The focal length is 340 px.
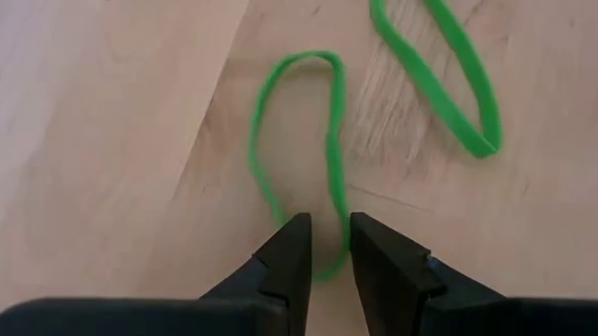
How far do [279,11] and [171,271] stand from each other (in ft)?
0.309

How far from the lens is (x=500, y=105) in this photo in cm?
11.7

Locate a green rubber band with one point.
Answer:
[297,149]

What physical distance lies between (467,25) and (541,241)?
78mm

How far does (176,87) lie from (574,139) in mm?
137

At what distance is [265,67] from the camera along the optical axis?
0.116 metres

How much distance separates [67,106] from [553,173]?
0.538 feet

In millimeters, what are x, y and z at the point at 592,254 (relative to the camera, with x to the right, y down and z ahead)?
(97, 28, 110)

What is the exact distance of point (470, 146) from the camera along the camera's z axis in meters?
0.114

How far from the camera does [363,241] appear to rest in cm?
9.0

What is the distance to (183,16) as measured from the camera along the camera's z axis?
11.8 cm

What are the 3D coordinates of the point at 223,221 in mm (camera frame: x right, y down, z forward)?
(-24, 17, 108)

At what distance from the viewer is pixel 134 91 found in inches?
4.47

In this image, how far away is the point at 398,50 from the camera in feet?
0.391

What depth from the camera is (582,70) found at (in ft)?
0.396
